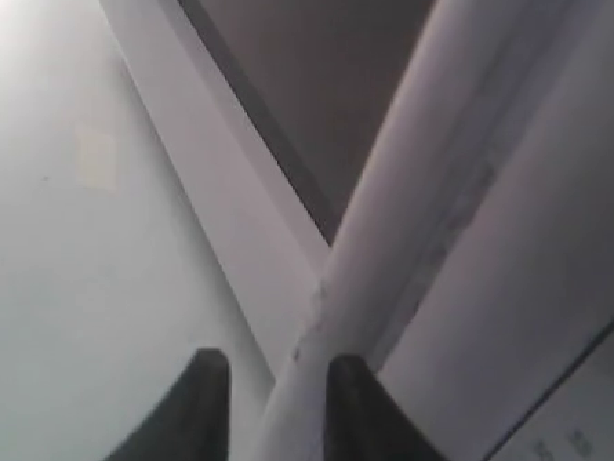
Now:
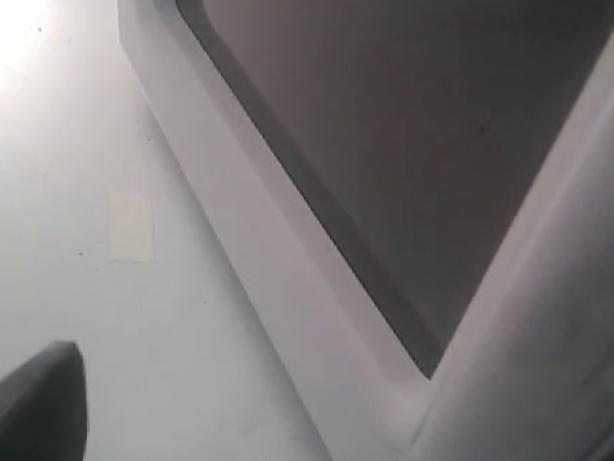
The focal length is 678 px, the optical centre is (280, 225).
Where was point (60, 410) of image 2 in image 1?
on the gripper
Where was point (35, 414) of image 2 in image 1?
on the gripper
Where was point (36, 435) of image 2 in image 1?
on the gripper
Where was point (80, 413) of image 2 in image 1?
on the gripper
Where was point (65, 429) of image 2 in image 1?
on the gripper
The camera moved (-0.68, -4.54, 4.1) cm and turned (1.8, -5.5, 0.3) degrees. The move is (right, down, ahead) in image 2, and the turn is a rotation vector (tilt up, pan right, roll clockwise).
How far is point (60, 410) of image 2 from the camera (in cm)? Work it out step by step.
In image 1: it moves with the camera, so can't triangulate
Depth by eye: about 10.5 cm
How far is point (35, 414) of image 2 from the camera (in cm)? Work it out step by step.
In image 1: it moves with the camera, so can't triangulate
Depth by eye: about 9.6 cm
